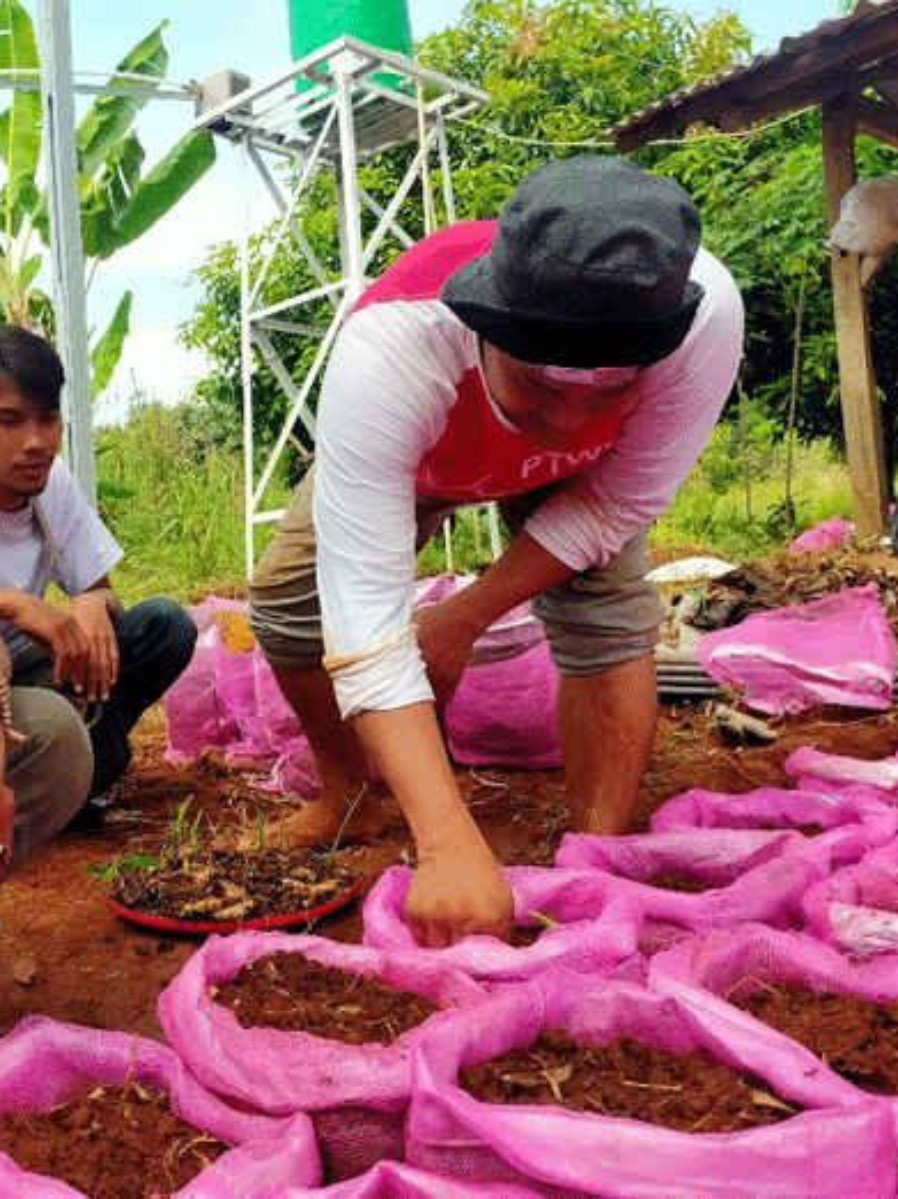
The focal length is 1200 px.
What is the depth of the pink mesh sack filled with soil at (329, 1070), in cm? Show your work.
Edge pixels: (158, 1000), (404, 1124)
Actual size ≈ 28.1 cm
Size in the image = √((404 − 158)² + (1124 − 1000)²) = 275 px
Depth = focal length × actual size / size in the image = 1200 × 28.1 / 275 = 122.6 cm
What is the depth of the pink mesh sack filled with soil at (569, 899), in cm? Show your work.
Edge pixels: (361, 924), (642, 924)
Actual size ≈ 36.3 cm
Size in the image = 642 − 361 = 281 px
Depth = focal length × actual size / size in the image = 1200 × 36.3 / 281 = 155.0 cm
